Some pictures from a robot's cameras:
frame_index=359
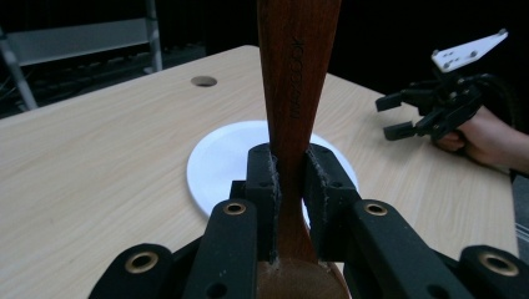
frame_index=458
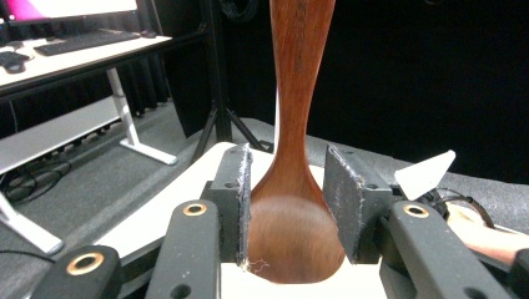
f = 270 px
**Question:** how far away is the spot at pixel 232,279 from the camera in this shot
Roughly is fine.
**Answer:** I'd estimate 16 in.

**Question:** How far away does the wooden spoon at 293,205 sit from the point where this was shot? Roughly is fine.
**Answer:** The wooden spoon at 293,205 sits about 5 in away.

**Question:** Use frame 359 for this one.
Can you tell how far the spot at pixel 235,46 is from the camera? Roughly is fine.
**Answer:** Roughly 67 in from the viewpoint.

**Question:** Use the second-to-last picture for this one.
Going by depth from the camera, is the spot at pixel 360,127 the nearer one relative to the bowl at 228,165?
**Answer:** no

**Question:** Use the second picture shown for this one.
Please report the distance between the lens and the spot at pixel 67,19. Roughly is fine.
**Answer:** Maybe 53 in.

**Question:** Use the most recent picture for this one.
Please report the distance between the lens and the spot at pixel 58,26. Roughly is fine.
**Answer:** It's about 61 in away.

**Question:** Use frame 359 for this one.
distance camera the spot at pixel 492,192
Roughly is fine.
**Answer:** 15 in, roughly.

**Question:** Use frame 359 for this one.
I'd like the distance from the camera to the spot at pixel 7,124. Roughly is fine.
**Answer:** Close to 13 in.

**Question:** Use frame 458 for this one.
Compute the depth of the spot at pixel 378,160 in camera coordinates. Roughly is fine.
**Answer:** It's 61 in away.

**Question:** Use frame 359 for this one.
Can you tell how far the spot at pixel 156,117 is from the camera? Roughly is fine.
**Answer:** Roughly 16 in from the viewpoint.

